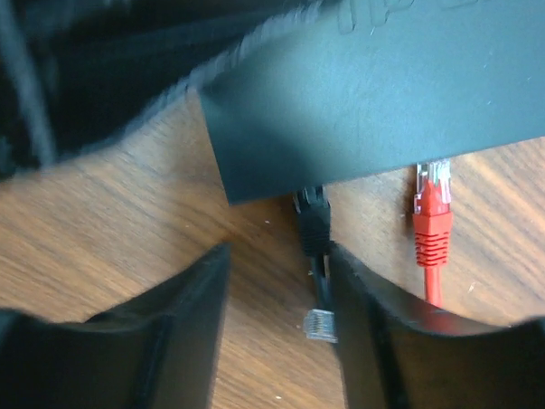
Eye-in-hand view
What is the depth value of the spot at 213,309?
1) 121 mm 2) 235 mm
1
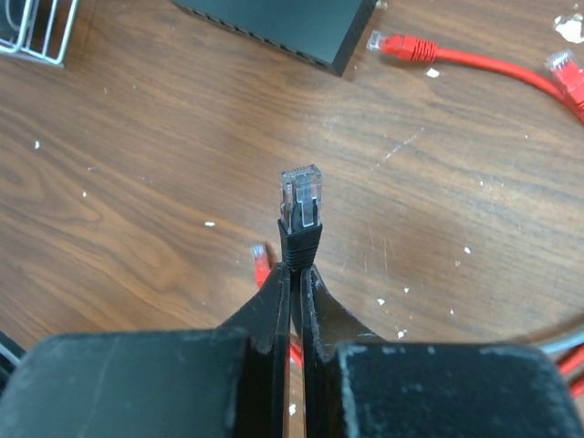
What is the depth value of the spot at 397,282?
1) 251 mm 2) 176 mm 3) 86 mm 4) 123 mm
1
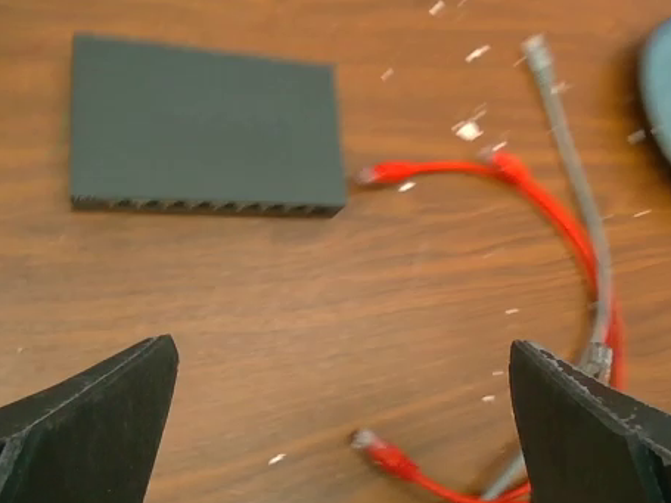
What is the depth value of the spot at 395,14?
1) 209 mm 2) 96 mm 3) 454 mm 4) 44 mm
3
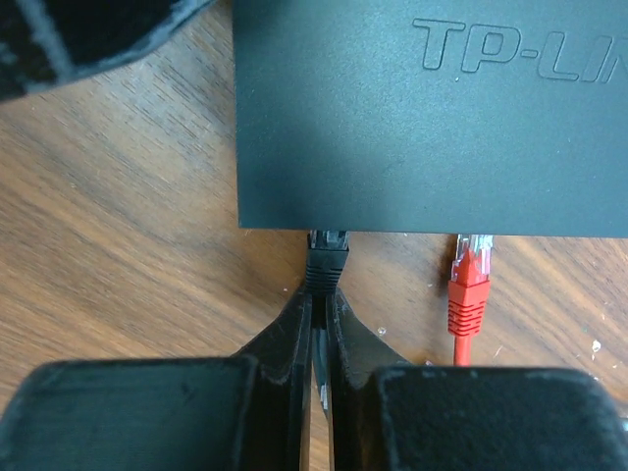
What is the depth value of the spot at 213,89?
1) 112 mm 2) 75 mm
1
